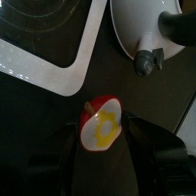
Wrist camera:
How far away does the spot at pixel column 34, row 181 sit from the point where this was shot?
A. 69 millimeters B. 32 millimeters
A
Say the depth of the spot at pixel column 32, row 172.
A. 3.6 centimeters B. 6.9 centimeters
B
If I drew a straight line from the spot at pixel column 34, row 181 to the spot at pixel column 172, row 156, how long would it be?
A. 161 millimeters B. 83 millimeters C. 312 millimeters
B
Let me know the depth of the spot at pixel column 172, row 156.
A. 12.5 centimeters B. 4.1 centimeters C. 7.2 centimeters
C
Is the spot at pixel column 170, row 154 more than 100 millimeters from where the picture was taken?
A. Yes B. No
B
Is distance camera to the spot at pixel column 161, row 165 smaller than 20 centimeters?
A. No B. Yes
B
